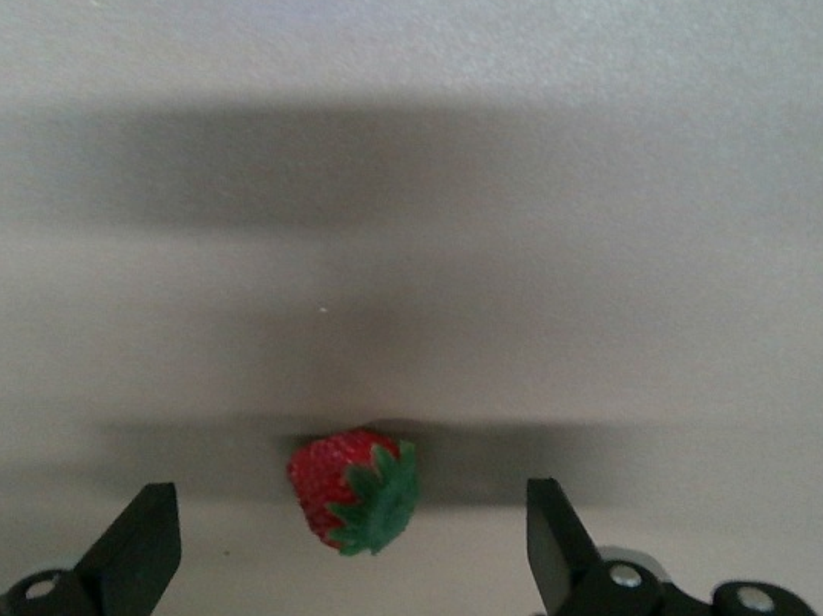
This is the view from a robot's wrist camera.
the small red strawberry z distance from camera (cm) ... 15.1
up/down move to align with the small red strawberry (tool frame) (cm) ... 0.9 up
